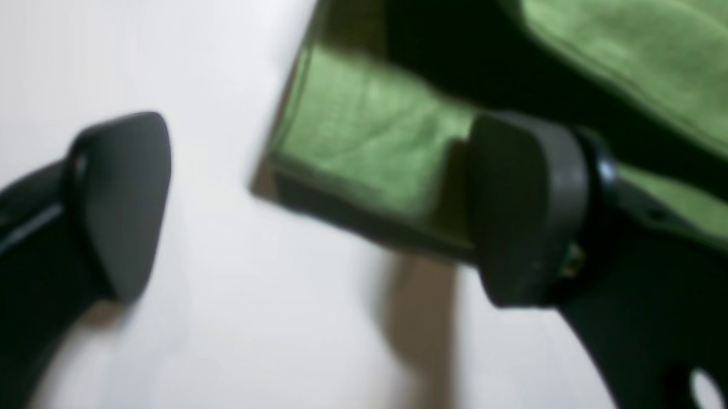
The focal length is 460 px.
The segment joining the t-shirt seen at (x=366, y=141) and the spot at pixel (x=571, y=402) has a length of 9.5 centimetres.
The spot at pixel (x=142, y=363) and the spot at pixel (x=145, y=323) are 1.0 centimetres apart.
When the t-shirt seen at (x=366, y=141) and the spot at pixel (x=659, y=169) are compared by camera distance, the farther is the spot at pixel (x=659, y=169).
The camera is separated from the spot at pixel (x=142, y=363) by 11.1 centimetres.
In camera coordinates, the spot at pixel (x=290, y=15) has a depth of 11.4 centimetres.
